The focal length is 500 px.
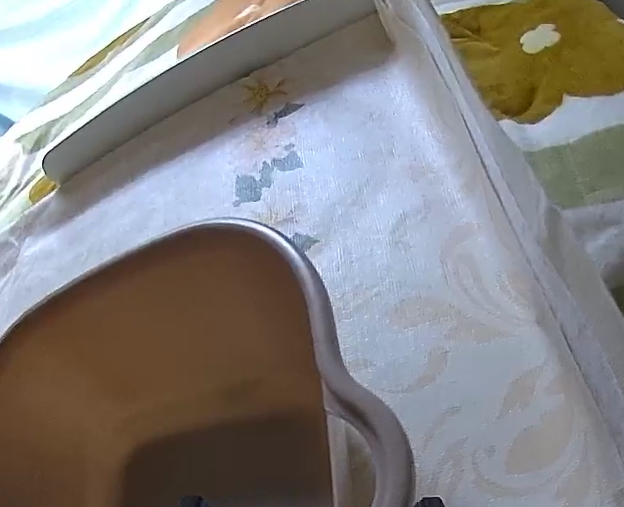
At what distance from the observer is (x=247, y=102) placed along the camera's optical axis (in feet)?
0.900

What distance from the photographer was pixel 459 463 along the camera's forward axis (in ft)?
0.405

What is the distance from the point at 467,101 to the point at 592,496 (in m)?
0.113

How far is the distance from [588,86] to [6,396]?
490 mm

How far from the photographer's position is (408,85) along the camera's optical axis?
0.727ft

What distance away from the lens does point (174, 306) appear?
0.146m

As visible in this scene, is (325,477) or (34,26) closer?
(325,477)

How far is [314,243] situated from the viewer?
0.642 feet

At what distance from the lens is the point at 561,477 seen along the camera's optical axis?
0.109m

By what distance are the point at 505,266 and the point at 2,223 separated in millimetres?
958

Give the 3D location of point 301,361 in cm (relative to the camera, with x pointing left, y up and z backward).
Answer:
(0.3, -3.3, -14.8)

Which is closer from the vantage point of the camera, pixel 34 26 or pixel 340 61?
pixel 340 61

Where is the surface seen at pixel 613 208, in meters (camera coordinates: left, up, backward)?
(-0.231, 0.049, -0.340)

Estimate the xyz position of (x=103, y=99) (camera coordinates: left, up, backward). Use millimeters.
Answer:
(403, 329, -909)

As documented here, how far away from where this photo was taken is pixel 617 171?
0.349 meters

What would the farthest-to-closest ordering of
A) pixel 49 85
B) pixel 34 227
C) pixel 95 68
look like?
pixel 49 85 > pixel 95 68 > pixel 34 227

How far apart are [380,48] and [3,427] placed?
0.242 m

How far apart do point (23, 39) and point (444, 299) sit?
158.8 cm

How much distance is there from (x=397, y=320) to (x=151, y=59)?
35.68 inches

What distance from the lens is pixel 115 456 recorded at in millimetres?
167

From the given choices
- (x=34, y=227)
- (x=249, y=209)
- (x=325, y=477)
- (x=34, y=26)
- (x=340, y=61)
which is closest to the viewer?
(x=325, y=477)

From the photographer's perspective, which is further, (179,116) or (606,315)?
(179,116)

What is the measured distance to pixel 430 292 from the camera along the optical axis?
0.160 meters
